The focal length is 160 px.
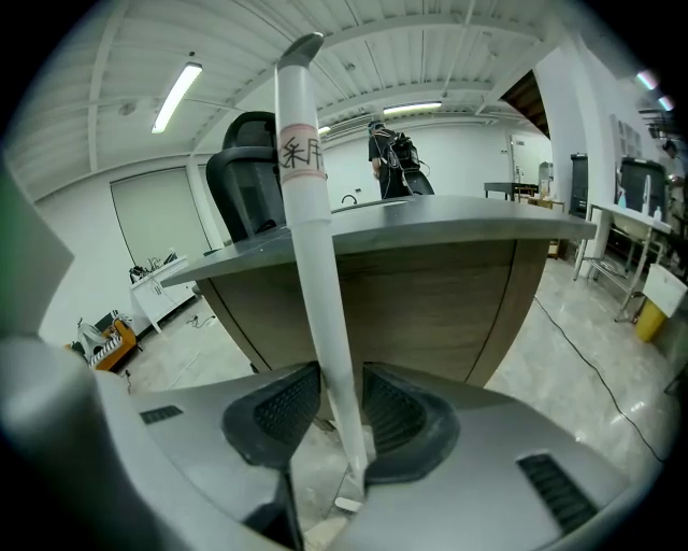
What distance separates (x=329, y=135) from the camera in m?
3.148

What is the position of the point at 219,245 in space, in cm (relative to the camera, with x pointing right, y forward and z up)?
(-260.0, 287.7, 74.8)

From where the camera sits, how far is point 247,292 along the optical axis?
0.192 meters

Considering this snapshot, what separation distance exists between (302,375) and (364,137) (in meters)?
5.049

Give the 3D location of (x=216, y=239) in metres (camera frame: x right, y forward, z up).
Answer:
(-2.628, 2.793, 0.870)

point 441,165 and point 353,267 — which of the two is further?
point 441,165

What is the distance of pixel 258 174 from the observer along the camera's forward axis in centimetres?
42.2

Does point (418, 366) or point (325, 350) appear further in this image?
point (418, 366)

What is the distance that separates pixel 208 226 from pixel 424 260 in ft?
12.675

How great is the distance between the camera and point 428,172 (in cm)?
341.0

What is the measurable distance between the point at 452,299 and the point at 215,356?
1.568 m

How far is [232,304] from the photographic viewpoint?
21.6 centimetres

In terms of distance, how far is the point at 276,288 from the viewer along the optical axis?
0.581 feet

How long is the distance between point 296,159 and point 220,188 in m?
0.437

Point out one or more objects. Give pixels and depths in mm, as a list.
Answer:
- dark table (430, 231): 70 mm

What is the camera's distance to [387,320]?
6.63 inches

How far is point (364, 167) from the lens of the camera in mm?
3816
